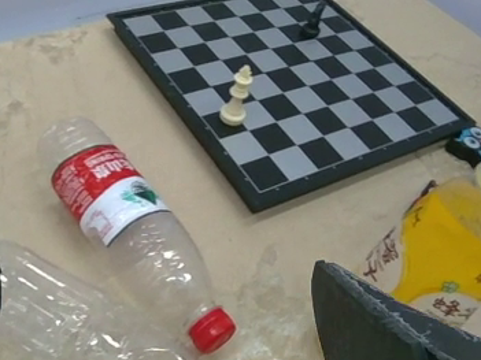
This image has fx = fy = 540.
If the orange-yellow bottle seen at (454, 244) were picked up and set down at the red cap seen at (213, 330), it would have traveled across the image to the left.
Looking at the image, the orange-yellow bottle seen at (454, 244) is positioned relative to the red cap seen at (213, 330) in this vertical direction: up.
